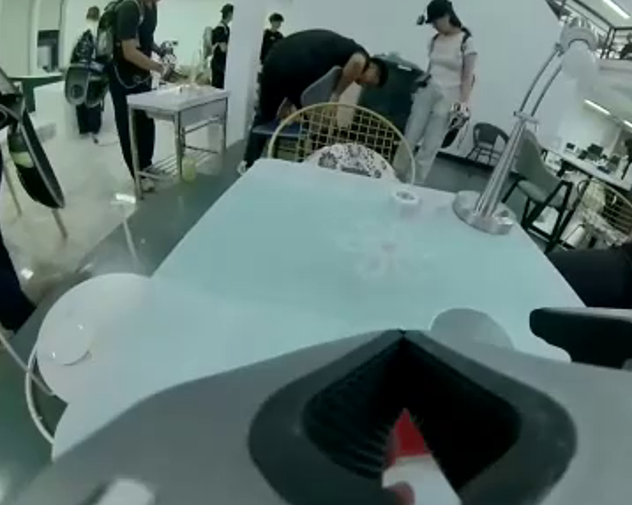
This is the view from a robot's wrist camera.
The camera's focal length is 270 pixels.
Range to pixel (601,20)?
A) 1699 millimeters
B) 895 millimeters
A

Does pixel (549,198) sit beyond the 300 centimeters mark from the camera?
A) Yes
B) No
B

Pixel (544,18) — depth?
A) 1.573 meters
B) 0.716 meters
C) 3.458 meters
A

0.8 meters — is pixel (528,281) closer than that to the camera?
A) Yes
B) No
A

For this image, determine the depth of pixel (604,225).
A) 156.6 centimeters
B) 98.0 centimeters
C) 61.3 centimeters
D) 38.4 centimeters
B

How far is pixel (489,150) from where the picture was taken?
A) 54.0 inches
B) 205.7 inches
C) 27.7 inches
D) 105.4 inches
D

